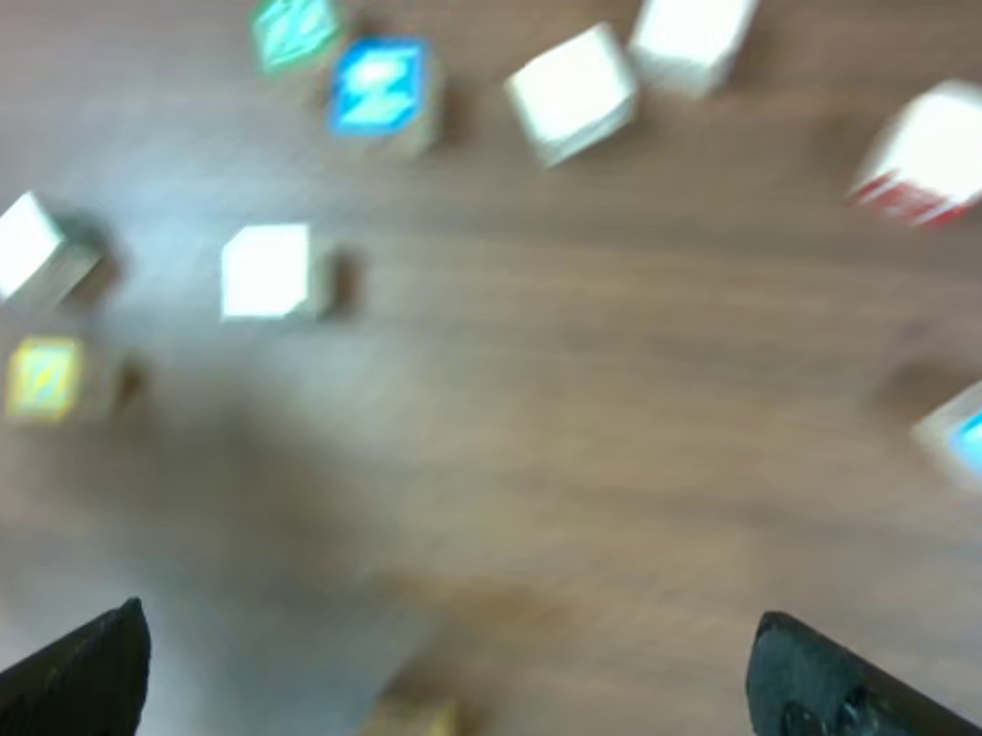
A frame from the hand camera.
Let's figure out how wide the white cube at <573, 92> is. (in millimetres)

approx. 36 mm

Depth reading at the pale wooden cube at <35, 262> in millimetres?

approx. 302 mm

